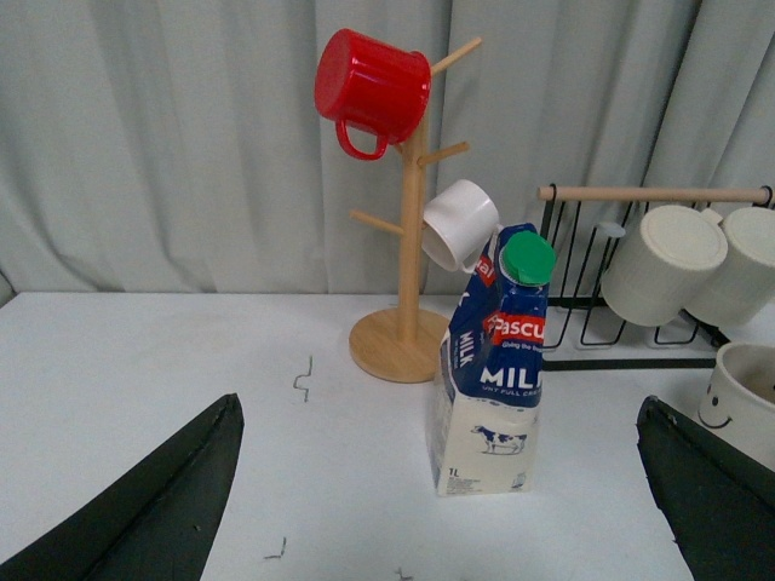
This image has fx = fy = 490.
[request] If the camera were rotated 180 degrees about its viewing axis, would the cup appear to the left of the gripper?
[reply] yes
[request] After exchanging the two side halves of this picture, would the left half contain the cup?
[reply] yes
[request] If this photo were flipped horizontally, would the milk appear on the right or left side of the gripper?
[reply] left
